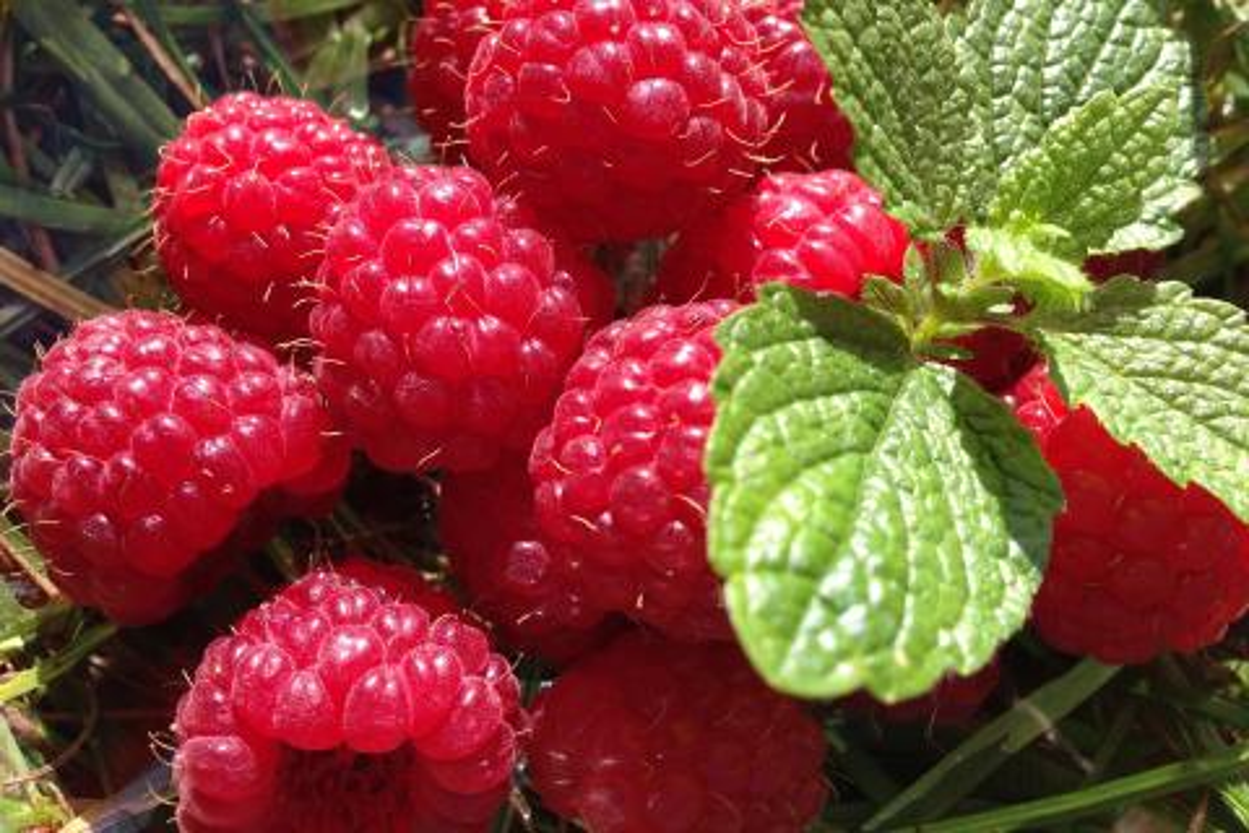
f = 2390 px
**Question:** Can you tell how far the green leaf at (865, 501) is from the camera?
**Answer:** 13.9 centimeters.

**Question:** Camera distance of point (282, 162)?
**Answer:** 17.0 centimeters.

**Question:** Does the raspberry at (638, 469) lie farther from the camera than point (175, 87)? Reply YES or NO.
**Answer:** NO.

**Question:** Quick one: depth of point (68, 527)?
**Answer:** 16.1 centimeters.

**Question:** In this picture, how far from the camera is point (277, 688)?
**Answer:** 15.1 centimeters.

